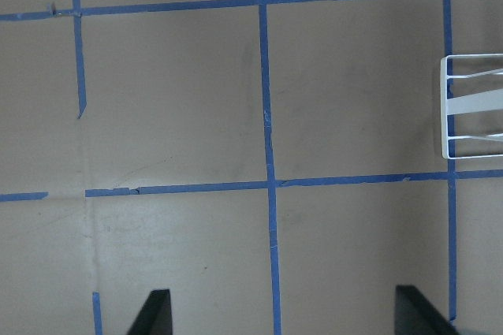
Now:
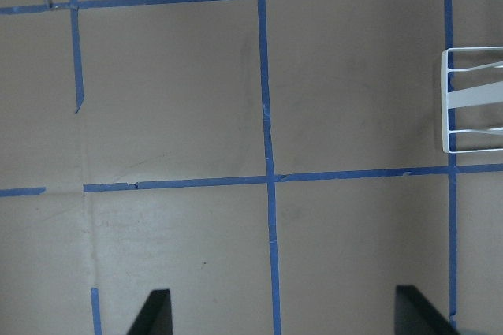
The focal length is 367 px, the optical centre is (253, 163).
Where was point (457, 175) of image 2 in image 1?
[456, 180]
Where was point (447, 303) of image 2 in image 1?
[447, 305]
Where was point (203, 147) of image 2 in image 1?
[204, 152]
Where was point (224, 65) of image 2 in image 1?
[225, 71]
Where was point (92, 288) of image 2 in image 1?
[94, 293]
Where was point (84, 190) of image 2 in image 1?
[86, 195]
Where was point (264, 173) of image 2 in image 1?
[265, 179]
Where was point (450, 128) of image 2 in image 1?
[449, 134]
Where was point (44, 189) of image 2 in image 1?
[46, 194]
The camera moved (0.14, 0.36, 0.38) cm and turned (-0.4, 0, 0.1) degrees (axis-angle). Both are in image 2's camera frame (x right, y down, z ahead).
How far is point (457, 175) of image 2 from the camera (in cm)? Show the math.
Same point in image 1: (456, 180)
Lens distortion: small
Corrected for the turn = (456, 180) rotated by (0.4, 0, -0.1) degrees = (456, 177)
Shift in y = 177 - 175 = 2 px, too small to triangulate
Estimated depth ≈ 48.1 cm
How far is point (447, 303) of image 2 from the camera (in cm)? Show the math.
Same point in image 1: (447, 305)
Lens distortion: small
Corrected for the turn = (447, 305) rotated by (0.4, 0, -0.1) degrees = (447, 302)
Shift in y = 302 - 303 = -1 px, too small to triangulate
Estimated depth ≈ 49.4 cm
